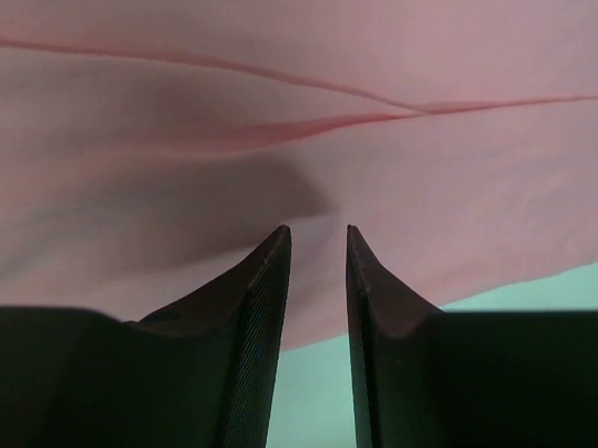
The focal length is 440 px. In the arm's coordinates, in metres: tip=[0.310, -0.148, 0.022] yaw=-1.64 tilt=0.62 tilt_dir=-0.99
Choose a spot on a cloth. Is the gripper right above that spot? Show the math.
Cloth: pixel (456, 86)
Going straight down, the gripper lands at: (300, 216)
Gap right in the image ≈ 0.064 m
Gap up in the image ≈ 0.040 m
Image right, in the arm's axes = (cos(yaw), sin(yaw)) = (cos(-1.64), sin(-1.64)) = (-0.069, -0.998)
Image up, in the arm's axes = (-sin(yaw), cos(yaw)) = (0.998, -0.069)
Move = gap right × image right + gap up × image up = 0.064 × (-0.069, -0.998) + 0.040 × (0.998, -0.069) = (0.036, -0.067) m
Goal = tip + move = (0.310, -0.148) + (0.036, -0.067) = (0.346, -0.215) m
Distance to move = √(0.036² + (-0.067)²) = 0.076 m
Lined up (within 0.02 m)? 0.076 ≥ 0.02, so no
